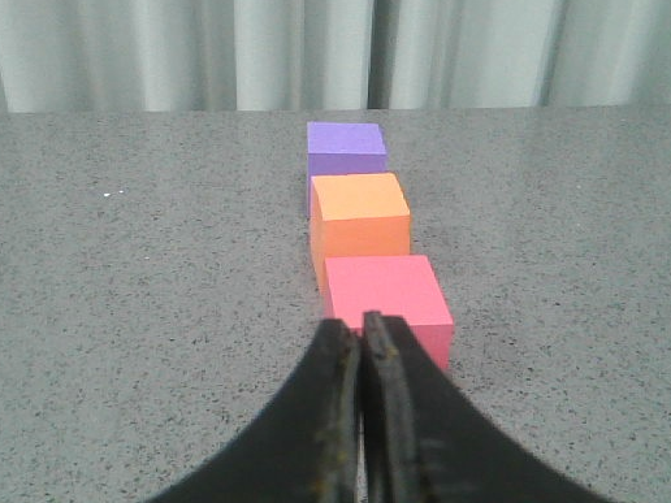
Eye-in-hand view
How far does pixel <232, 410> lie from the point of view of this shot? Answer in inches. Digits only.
13.8
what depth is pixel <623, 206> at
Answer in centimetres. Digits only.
55.0
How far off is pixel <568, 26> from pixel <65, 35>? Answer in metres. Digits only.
0.563
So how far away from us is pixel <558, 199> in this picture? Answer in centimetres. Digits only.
55.5
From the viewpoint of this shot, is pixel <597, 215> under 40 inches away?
Yes
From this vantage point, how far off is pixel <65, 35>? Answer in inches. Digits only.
25.6
